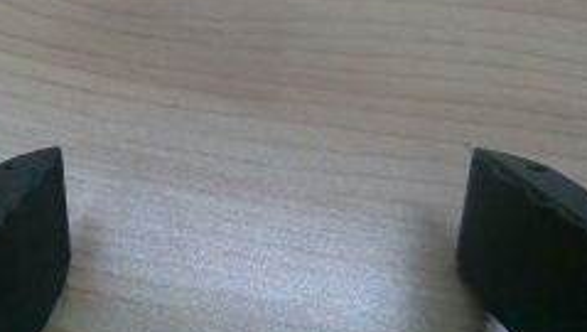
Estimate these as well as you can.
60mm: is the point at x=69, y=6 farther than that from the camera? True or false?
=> True
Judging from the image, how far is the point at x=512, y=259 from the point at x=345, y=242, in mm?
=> 34mm
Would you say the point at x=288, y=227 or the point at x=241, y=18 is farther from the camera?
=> The point at x=241, y=18
